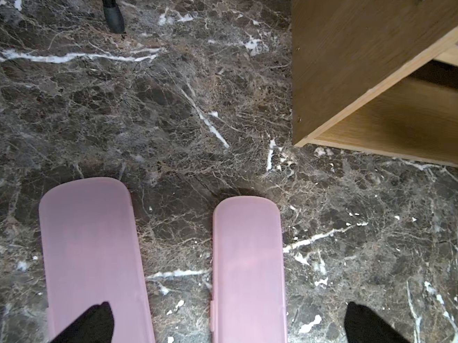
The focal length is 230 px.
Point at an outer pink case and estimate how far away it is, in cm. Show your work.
Position in the image: (249, 323)
Opposite edges: (213, 297), (284, 296)
Span in the image = √((284 − 213)² + (297 − 296)²) = 71 px
Real span ≈ 7.3 cm
Depth = focal length × real span ÷ span in the image = 230 × 7.3 ÷ 71 = 23.6 cm
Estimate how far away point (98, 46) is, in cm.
26.1
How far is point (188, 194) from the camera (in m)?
0.25
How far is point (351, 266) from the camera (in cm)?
28.2
